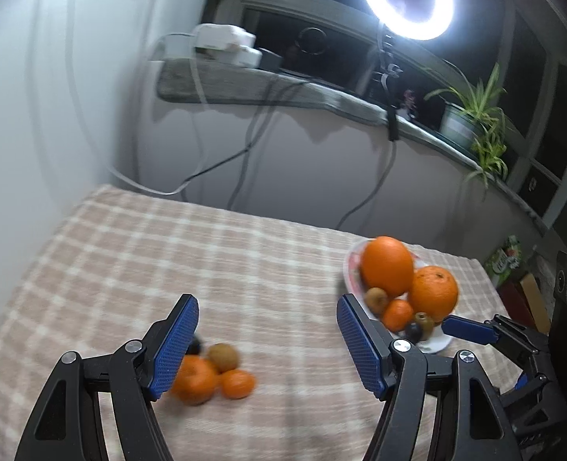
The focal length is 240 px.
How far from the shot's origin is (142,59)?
0.31m

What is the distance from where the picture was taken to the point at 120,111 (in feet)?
1.04

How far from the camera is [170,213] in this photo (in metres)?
0.30

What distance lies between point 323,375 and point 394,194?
0.46 metres

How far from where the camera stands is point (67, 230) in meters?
0.22

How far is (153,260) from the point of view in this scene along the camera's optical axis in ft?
0.78

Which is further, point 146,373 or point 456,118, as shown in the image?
point 456,118

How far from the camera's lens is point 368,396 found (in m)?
0.18

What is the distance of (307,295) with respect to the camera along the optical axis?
0.871 feet

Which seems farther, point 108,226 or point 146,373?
point 108,226

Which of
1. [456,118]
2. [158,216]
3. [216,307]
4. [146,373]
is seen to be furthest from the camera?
[456,118]

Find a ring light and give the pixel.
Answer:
[409,6]

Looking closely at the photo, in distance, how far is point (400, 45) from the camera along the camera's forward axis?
0.83 metres

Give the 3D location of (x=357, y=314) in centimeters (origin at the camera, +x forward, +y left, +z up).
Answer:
(9.8, -3.3, -3.7)

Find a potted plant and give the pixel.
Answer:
[473, 118]

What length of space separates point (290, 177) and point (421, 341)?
0.39 m

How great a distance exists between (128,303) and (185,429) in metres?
0.13

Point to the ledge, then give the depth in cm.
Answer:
(272,89), 37.1 cm

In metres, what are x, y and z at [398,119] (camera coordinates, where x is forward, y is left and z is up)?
(0.416, -0.237, 0.225)

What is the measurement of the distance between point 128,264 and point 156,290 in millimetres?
49
